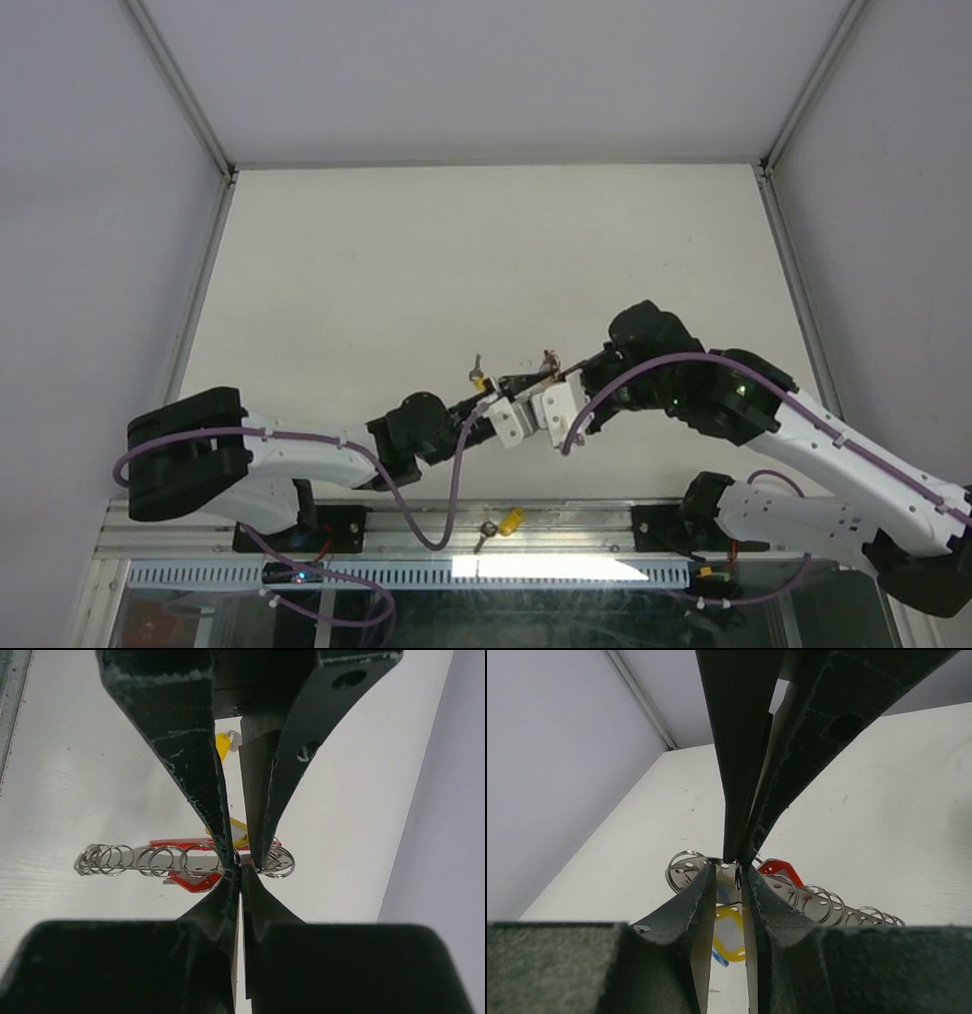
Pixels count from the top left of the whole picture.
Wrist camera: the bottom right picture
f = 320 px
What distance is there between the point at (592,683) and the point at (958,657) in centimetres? About 71.7 centimeters.
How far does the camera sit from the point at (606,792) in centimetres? About 76.2 centimeters.
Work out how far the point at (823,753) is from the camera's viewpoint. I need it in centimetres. About 8.4 centimeters.
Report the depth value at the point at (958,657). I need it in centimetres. About 48.2 centimeters.
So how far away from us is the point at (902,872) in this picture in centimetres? About 32.6 centimeters.
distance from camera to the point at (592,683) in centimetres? About 72.7 centimeters.
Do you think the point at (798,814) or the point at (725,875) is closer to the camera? The point at (725,875).
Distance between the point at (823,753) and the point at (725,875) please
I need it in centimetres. About 8.1 centimeters.
